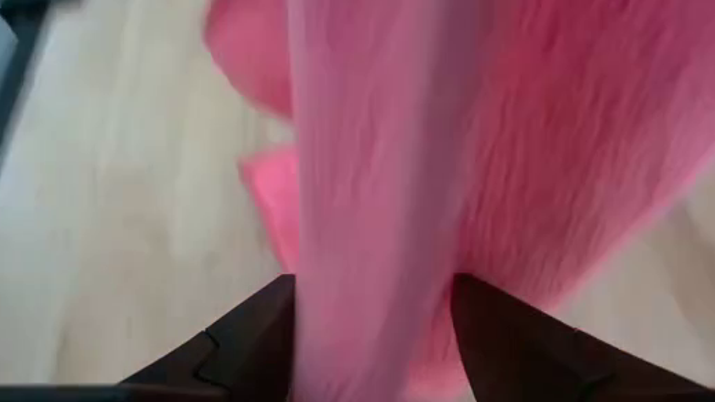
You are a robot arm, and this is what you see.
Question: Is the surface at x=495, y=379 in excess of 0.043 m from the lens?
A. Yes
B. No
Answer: A. Yes

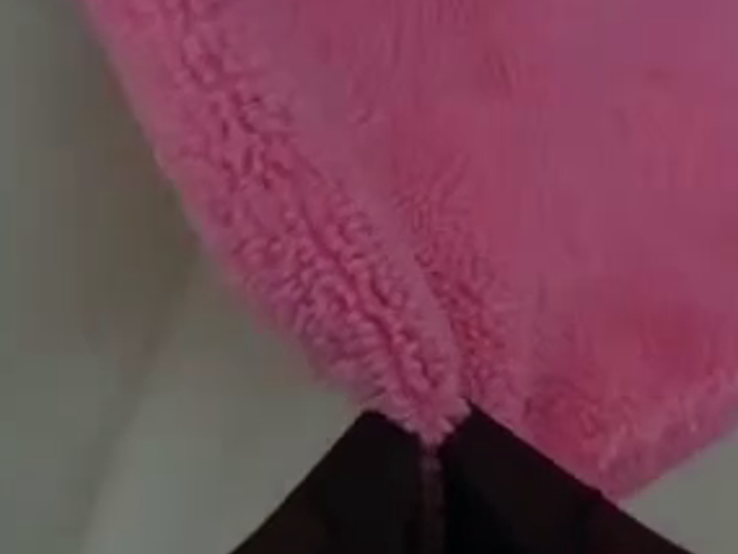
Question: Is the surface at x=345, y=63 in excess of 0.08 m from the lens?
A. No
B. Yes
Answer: B. Yes

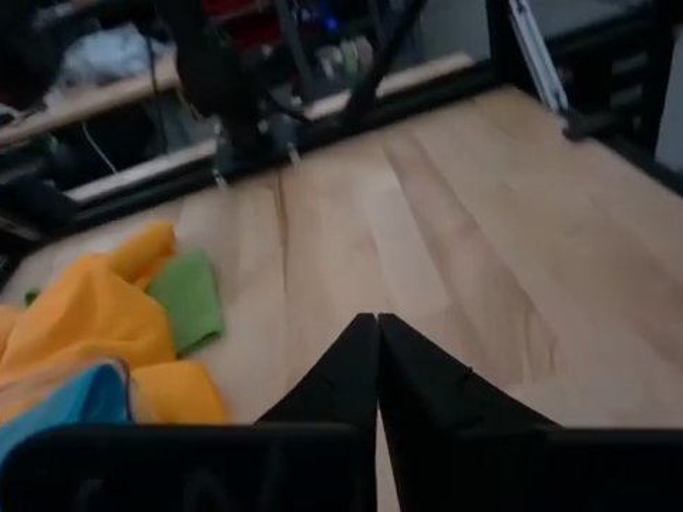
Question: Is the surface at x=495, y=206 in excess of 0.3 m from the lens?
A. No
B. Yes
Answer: B. Yes

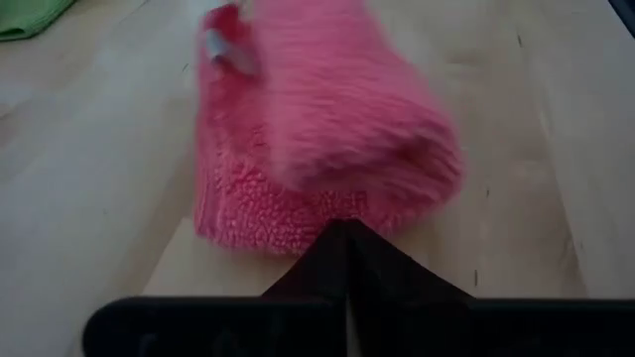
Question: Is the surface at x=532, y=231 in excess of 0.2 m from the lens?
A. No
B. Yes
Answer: A. No

